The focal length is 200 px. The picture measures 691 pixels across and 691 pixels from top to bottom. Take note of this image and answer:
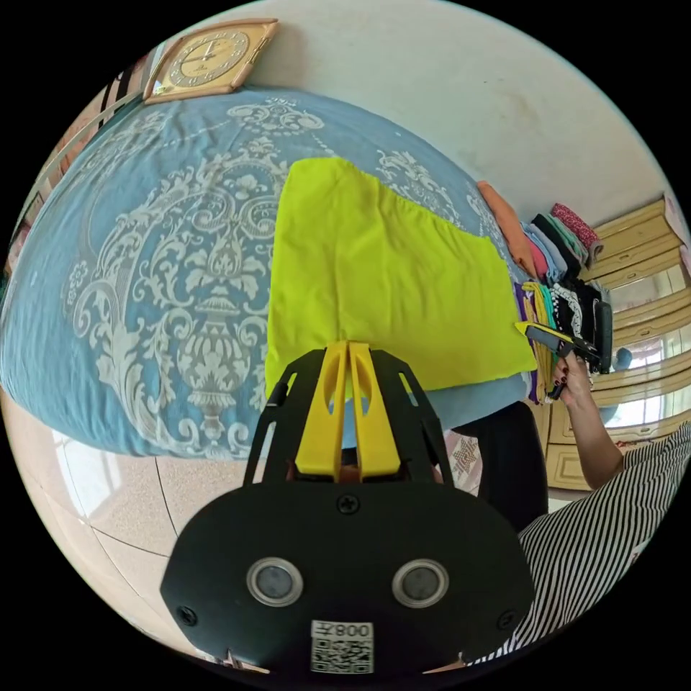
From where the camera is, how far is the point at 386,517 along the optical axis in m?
0.044

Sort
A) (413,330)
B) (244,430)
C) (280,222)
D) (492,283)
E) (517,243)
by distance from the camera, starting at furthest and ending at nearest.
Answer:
(517,243)
(492,283)
(413,330)
(280,222)
(244,430)

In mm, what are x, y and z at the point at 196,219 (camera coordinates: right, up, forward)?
(-253, 220, 235)

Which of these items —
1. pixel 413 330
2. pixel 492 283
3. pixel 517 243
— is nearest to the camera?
pixel 413 330

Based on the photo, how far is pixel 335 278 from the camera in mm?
305

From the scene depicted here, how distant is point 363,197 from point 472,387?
0.494 metres

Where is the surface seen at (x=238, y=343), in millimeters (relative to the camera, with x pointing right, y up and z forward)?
(-144, 10, 243)

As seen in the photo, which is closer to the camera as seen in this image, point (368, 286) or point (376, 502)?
point (376, 502)

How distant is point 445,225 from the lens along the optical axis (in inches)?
20.09

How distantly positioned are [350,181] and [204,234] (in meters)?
0.300

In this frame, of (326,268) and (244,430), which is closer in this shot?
(244,430)

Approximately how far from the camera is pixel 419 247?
43.1 centimetres

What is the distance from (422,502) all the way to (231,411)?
24.3 centimetres

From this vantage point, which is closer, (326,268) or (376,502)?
(376,502)

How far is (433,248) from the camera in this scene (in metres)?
0.452

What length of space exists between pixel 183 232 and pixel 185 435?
0.993 feet

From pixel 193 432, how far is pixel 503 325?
78.4 cm

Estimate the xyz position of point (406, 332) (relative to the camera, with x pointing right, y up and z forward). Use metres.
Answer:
(0.103, 0.033, 0.350)

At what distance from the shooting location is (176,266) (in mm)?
217

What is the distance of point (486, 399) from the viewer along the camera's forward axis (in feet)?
1.520

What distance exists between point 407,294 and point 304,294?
197 mm

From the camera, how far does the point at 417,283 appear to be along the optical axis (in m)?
0.390

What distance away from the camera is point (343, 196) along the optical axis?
1.064 ft
